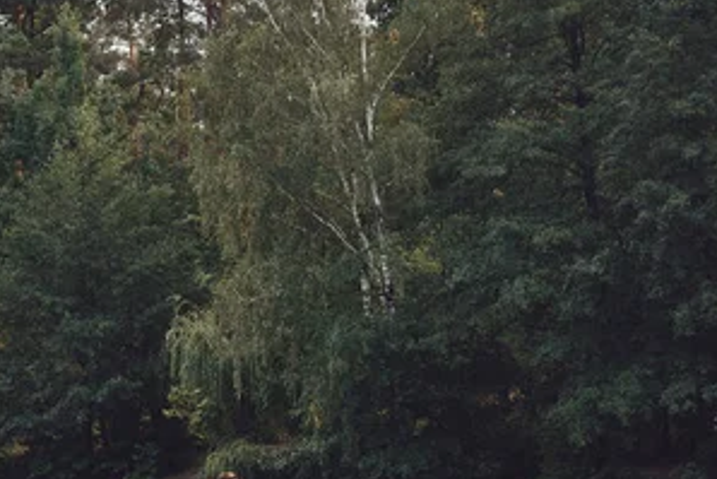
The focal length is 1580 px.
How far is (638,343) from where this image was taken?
39.7 metres

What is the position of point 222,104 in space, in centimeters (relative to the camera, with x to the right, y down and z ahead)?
(-350, -347, 4062)

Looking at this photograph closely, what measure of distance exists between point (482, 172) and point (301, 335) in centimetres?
604

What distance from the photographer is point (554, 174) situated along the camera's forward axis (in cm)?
4184

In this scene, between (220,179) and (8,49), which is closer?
(220,179)

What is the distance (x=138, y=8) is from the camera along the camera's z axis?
61056mm

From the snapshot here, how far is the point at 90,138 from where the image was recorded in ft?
166

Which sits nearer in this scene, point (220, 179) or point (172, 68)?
point (220, 179)

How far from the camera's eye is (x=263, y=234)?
39.9m

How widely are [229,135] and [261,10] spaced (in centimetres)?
380

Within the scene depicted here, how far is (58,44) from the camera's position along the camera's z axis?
52.6m

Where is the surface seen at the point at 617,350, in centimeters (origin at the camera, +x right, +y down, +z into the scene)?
(636, 274, 3955)

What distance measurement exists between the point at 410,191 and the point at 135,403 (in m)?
14.1

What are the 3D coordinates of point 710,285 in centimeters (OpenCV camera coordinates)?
(795, 105, 3657)

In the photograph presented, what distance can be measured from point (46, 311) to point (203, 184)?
453 inches

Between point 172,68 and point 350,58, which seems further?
point 172,68

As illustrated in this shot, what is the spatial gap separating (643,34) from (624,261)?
5.47 meters

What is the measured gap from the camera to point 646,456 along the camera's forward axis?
41810mm

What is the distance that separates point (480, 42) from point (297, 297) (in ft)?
27.9

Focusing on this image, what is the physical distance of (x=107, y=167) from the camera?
1975 inches

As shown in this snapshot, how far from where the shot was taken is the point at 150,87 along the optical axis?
218 feet
